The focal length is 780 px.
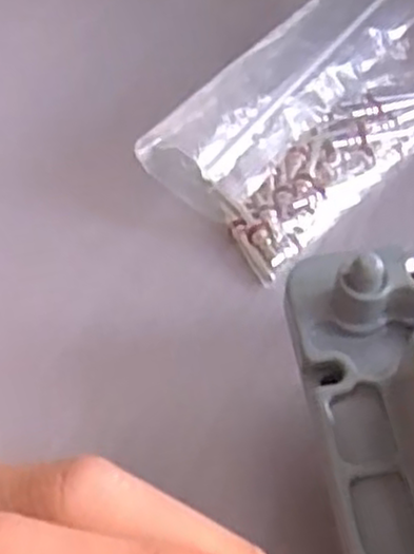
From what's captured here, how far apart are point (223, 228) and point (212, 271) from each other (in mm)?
15

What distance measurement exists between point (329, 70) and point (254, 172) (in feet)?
0.14

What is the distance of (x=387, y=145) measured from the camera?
0.809ft

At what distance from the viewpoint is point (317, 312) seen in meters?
0.17

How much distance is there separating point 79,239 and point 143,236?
0.063 ft

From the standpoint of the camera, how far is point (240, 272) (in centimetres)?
22.5

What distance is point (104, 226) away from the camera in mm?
230

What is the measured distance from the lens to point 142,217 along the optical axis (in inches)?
9.04

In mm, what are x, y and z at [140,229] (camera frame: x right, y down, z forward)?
(-19, -14, 228)

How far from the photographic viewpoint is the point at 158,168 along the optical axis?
0.756ft

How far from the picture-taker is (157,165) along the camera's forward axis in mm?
230

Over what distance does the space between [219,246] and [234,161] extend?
0.083ft

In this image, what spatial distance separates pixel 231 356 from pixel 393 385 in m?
0.06

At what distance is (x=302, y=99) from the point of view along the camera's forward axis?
233 mm

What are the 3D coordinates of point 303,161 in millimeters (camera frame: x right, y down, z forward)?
(29, -35, 235)

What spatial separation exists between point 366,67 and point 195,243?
81mm

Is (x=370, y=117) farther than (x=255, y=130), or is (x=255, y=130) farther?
(x=370, y=117)

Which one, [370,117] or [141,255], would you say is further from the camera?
[370,117]

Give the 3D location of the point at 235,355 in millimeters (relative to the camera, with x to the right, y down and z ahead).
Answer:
(8, 21, 211)

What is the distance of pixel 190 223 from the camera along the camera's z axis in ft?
0.75
